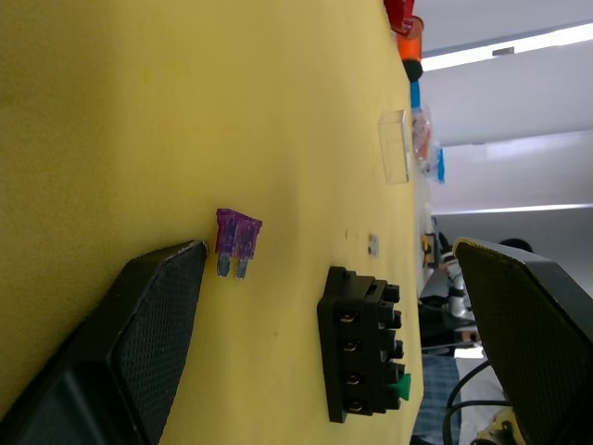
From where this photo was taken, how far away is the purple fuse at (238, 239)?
Seen from the camera, the purple fuse at (238, 239) lies at a depth of 104 millimeters.
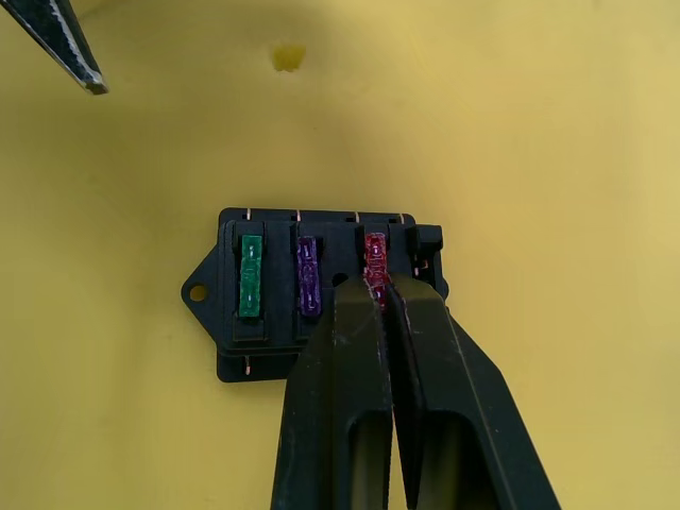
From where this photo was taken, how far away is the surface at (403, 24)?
Seen from the camera, the surface at (403, 24) lies at a depth of 156 millimeters.
